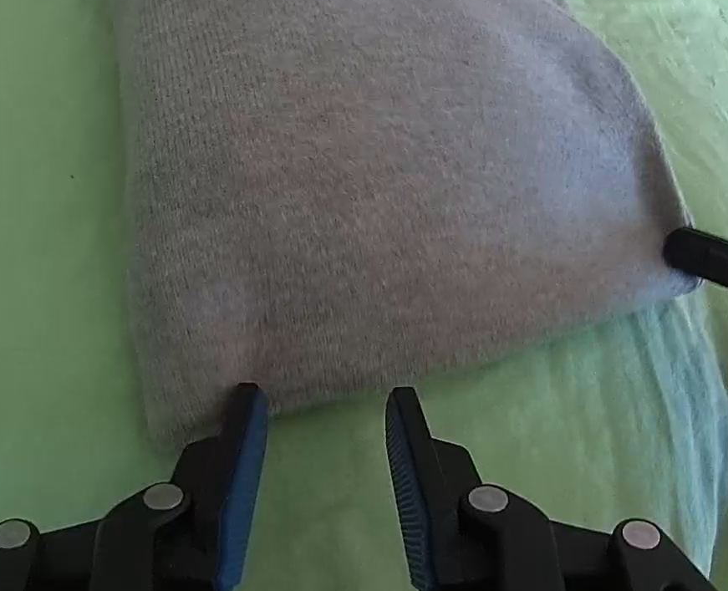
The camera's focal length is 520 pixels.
| farther one between the point at 364,219 and the point at 446,42 | the point at 446,42 |
| the point at 303,544 camera depth | 12.5 cm |
| the point at 549,265 / the point at 364,219 distance | 6.7 cm |
| the point at 163,247 z distance from camera | 11.3 cm |
| range to the point at 169,135 | 11.5 cm |
